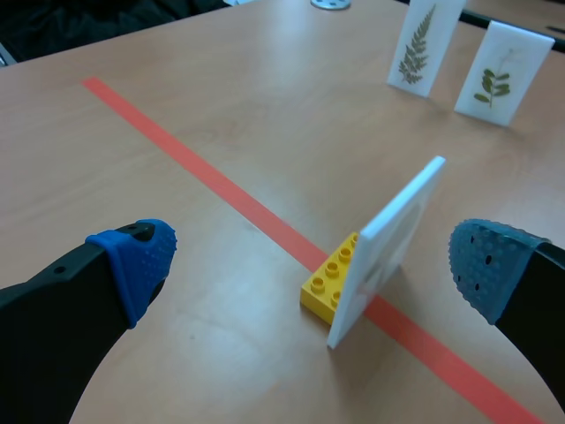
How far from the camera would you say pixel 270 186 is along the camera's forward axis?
309 millimetres

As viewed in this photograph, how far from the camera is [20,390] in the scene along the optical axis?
61mm

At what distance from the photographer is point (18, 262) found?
24.5cm

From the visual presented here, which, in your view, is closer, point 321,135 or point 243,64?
point 321,135

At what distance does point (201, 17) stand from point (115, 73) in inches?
8.56

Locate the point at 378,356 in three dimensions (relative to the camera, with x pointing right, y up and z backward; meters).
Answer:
(0.058, -0.085, -0.214)

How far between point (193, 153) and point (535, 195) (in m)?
0.324

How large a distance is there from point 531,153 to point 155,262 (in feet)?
1.338

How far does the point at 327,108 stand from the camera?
1.314ft

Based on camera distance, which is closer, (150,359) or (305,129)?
(150,359)

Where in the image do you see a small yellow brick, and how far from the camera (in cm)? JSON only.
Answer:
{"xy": [335, 281], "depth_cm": 22.6}

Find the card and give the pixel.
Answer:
(388, 252)

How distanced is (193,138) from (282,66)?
0.619ft

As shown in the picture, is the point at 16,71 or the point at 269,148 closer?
the point at 269,148

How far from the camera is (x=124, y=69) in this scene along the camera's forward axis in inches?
17.19

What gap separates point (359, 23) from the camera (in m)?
0.581

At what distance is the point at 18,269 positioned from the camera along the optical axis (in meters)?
0.241

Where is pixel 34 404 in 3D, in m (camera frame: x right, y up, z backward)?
(-0.046, -0.034, -0.063)

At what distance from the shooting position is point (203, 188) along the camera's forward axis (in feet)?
0.992
